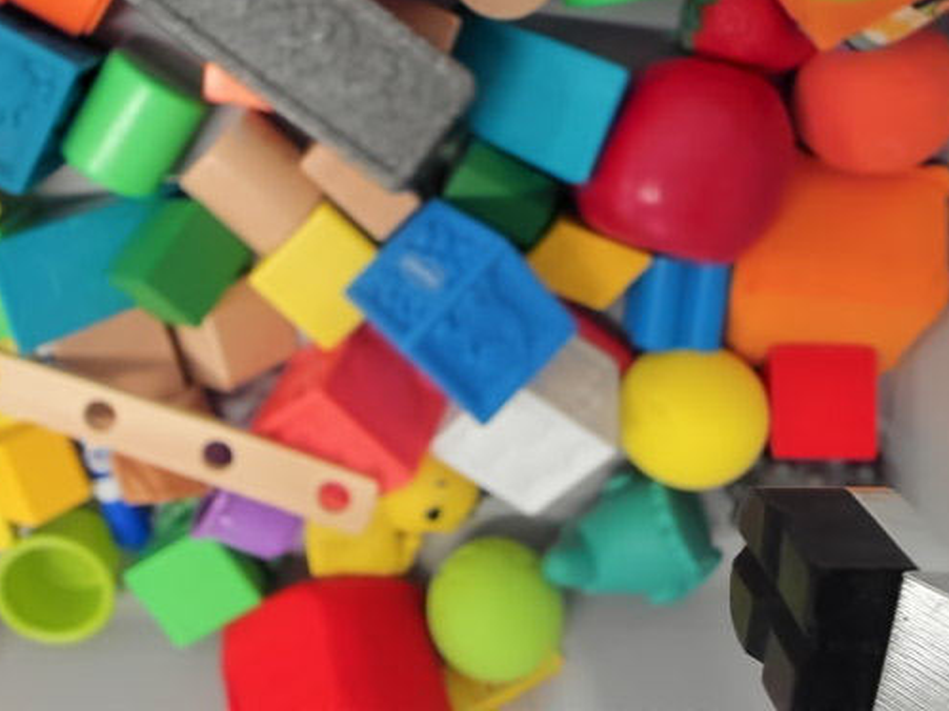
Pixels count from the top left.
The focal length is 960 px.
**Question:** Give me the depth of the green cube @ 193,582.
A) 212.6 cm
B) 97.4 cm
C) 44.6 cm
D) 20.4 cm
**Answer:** C

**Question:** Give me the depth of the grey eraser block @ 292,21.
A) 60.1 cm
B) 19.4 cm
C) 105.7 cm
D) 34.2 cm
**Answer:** D

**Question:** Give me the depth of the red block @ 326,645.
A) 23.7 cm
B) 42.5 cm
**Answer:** B

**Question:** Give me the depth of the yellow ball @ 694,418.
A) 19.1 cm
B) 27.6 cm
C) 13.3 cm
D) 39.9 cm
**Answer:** D

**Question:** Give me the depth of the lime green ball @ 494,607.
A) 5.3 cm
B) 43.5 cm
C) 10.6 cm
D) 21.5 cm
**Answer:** B

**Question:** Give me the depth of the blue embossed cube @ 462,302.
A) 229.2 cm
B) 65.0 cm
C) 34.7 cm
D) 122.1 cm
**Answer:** C

